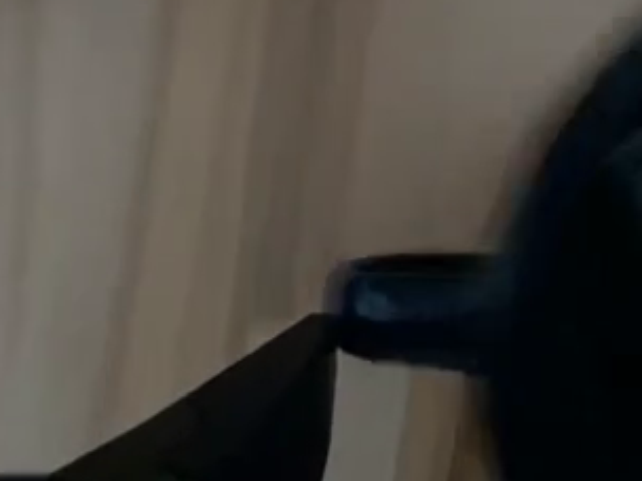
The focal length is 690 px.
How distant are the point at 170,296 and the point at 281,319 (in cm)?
2.8

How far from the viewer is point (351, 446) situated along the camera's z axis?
16.5cm

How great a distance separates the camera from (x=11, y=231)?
0.177 metres

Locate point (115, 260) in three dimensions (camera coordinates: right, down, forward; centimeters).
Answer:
(-4.8, 0.5, 17.2)

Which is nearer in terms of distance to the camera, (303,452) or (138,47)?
(303,452)

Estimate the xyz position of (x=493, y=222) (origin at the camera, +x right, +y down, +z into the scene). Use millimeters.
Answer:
(40, -4, 154)

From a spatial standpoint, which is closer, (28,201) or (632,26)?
(632,26)

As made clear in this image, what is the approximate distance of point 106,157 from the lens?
0.171 meters

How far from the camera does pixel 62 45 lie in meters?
0.170

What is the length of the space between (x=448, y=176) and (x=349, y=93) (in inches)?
1.17

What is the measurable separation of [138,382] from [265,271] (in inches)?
1.66

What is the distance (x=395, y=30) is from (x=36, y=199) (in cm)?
9.5

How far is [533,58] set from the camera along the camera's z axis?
0.150 m

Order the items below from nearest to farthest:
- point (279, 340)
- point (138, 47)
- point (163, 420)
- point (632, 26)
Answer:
point (163, 420) < point (279, 340) < point (632, 26) < point (138, 47)

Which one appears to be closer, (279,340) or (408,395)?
(279,340)

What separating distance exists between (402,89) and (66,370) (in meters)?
0.106

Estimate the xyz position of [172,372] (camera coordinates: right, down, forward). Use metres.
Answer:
(-0.035, 0.032, 0.172)

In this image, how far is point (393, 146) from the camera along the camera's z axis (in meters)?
0.157

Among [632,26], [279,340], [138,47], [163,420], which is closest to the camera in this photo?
[163,420]

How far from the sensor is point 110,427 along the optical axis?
0.176 metres

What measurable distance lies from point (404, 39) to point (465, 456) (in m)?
0.099

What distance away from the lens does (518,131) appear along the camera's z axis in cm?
15.2

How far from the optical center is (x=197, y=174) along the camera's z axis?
0.167 m
